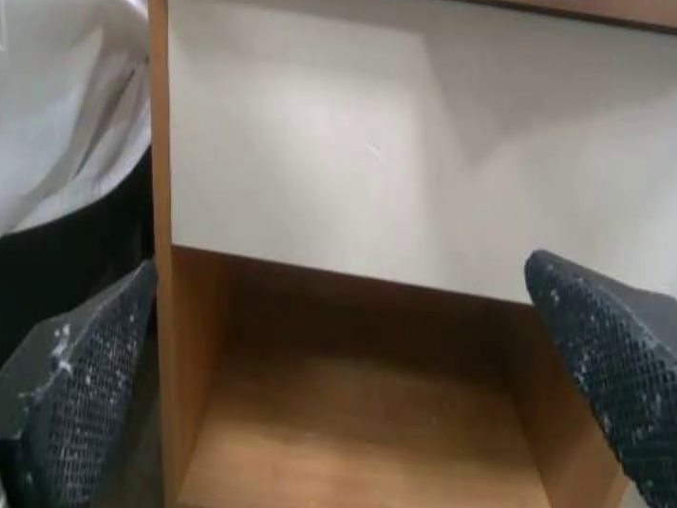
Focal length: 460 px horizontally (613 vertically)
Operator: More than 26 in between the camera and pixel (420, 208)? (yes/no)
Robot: no
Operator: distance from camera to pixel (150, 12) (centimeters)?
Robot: I'd say 27.5 cm.
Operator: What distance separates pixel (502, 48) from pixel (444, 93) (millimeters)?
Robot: It's about 38 mm.
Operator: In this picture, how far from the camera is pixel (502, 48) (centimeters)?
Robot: I'd say 28.4 cm.
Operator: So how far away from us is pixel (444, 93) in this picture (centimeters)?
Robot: It's roughly 29.4 cm from the lens.
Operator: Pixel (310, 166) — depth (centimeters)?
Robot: That's 31.1 cm.
